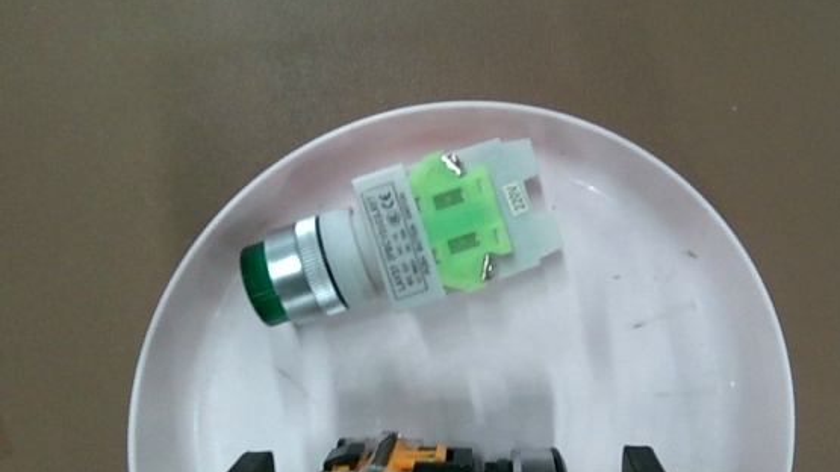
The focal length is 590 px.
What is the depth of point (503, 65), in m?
0.180
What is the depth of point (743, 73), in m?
0.185
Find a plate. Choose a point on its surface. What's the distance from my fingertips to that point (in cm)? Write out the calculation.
Where the fingertips would meet: at (452, 462), depth ~ 16.4 cm
Plate: at (640, 336), depth ~ 18.2 cm
Ahead = object depth - fingertip depth = 18.2 - 16.4 = 1.8 cm
Right of the fingertips ~ 5.7 cm
Down from the fingertips ~ -3.3 cm
Straight-line distance = sqrt(ahead**2 + right**2 + down**2) = sqrt(1.8**2 + 5.7**2 + (-3.3)**2) = 6.8 cm
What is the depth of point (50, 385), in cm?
16.9
